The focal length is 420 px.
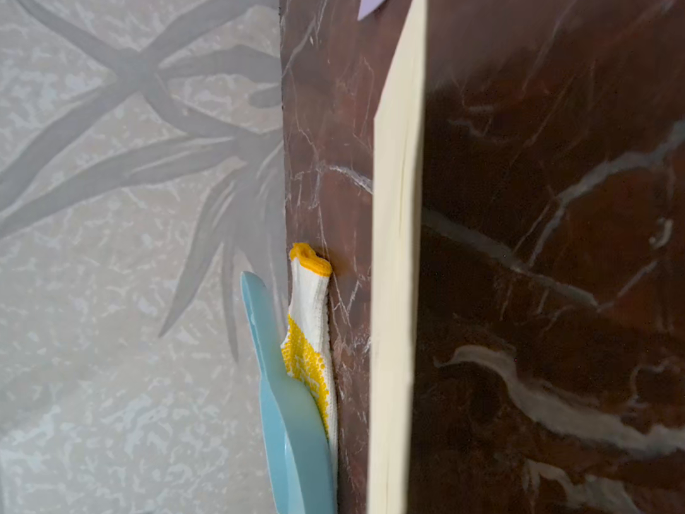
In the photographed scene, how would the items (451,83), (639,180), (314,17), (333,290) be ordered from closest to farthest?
1. (639,180)
2. (451,83)
3. (333,290)
4. (314,17)

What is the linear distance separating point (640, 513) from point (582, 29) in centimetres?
10.5

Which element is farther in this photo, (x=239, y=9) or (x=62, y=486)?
(x=239, y=9)

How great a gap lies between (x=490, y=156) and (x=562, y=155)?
0.094 feet

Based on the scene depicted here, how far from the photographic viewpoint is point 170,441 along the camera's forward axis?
1.383 ft

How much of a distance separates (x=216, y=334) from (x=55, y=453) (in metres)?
0.160

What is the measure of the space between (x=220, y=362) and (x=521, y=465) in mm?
368

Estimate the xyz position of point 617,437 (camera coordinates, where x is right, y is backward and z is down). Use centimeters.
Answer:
(6.3, -8.7, 3.8)

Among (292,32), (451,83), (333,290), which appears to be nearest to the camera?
(451,83)

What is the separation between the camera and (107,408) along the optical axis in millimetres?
408

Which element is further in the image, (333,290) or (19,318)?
(19,318)

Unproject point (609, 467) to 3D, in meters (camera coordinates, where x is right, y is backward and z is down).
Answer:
(0.062, -0.088, 0.046)

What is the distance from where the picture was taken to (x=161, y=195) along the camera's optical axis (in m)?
0.428

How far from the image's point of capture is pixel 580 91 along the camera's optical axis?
3.94 inches

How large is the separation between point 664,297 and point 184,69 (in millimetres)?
448

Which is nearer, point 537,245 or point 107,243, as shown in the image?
point 537,245

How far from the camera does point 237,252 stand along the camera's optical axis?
44.7 centimetres

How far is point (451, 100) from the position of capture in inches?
6.01

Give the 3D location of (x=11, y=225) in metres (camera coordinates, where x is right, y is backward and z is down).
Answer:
(-0.269, -0.394, -0.021)

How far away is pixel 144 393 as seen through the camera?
417 mm

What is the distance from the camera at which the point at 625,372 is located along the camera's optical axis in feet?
0.281

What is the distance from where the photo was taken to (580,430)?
0.315 feet

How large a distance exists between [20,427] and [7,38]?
29.9 cm
